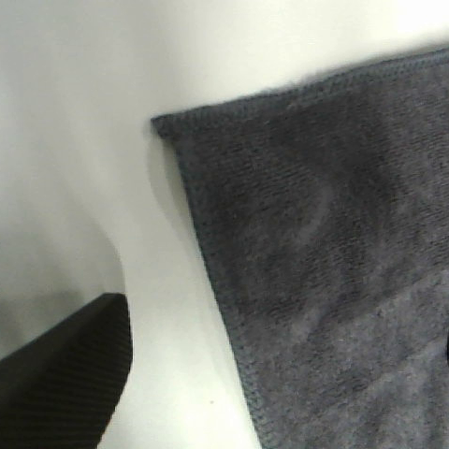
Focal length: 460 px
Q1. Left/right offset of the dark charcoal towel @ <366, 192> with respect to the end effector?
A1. From here, 2.7 cm to the right.

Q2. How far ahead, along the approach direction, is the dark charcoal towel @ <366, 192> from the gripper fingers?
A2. Still 5.1 cm.

